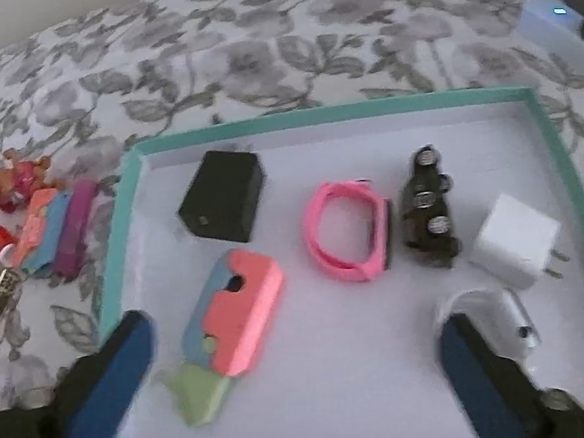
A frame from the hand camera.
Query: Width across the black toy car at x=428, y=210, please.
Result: Around 2.7 cm
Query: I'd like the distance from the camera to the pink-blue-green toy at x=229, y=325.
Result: Around 20.5 cm
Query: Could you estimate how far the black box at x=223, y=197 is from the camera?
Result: Around 24.0 cm
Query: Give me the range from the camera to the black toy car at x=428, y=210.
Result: Around 20.9 cm
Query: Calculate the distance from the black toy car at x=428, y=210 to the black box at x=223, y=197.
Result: Around 11.8 cm
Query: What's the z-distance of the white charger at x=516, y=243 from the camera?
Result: Around 19.3 cm
